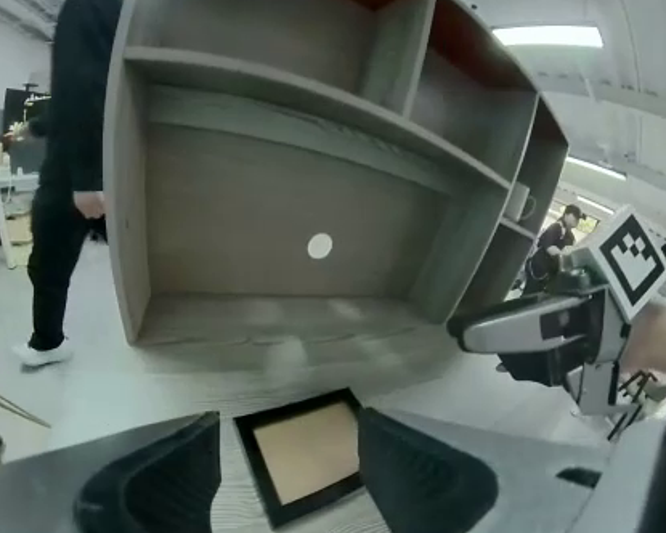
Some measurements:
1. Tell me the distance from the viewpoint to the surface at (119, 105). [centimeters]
15.1 centimeters
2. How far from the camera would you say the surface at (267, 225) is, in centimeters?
40.7 centimeters
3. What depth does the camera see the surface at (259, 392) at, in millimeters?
261 millimeters
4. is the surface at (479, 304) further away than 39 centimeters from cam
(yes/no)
yes
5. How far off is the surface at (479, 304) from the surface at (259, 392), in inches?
28.8 inches
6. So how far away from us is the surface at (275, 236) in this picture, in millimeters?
424 millimeters
